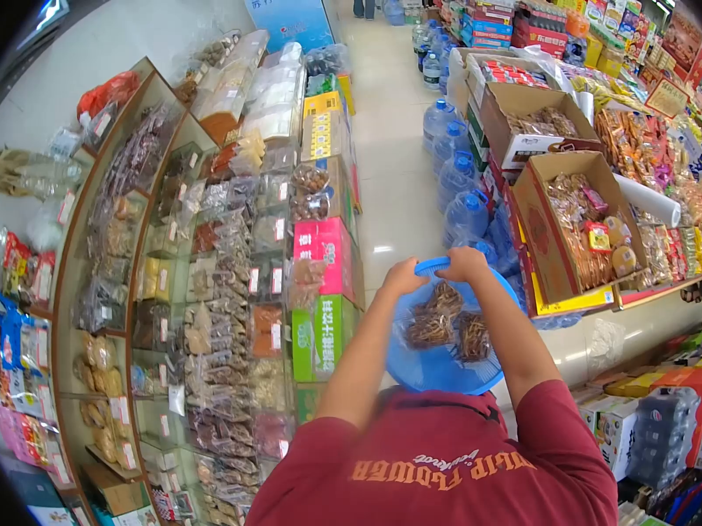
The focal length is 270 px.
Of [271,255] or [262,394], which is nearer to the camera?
[262,394]

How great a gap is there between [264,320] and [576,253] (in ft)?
3.742

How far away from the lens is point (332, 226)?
1072mm

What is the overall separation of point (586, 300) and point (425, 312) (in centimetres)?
70.6

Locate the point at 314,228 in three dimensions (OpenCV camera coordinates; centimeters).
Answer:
(-14.9, -14.2, 108.2)

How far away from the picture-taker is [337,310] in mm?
949

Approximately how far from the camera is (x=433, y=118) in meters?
1.568

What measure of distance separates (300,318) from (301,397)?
0.309m

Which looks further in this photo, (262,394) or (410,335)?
(262,394)

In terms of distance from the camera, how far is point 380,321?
51.9 centimetres

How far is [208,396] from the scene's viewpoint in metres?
0.791

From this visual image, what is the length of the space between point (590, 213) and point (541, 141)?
1.075 ft

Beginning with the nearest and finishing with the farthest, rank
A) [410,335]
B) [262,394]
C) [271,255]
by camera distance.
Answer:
[410,335], [262,394], [271,255]

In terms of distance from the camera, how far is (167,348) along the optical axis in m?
0.856

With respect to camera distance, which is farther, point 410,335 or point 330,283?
point 330,283

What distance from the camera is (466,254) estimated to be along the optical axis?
54.8 centimetres

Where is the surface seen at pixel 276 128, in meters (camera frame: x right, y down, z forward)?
(-0.412, -0.732, 1.305)

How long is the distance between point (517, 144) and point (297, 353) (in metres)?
1.076

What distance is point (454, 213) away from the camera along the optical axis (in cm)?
130.4

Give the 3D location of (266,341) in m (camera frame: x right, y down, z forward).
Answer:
(-0.310, 0.282, 0.920)

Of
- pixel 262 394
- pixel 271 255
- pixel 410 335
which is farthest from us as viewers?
pixel 271 255

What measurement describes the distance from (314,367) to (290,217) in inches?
23.30

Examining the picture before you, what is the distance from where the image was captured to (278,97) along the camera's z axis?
4.677 ft
